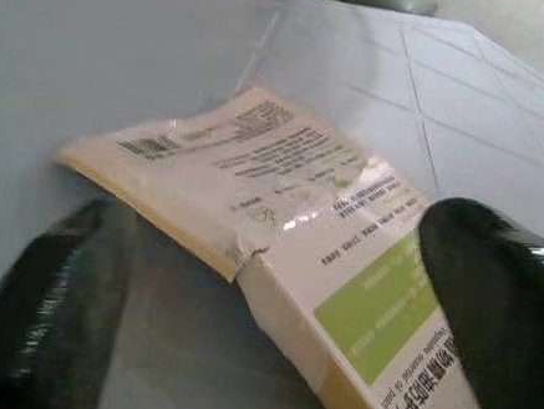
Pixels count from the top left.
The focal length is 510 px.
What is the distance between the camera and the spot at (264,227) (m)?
0.144 metres.
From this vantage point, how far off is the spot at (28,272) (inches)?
2.7 inches.
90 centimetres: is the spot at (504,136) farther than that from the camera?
No.
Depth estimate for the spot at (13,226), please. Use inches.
5.3 inches.
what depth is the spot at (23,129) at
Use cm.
16.4 centimetres.
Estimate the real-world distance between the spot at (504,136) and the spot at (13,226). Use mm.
368 millimetres.
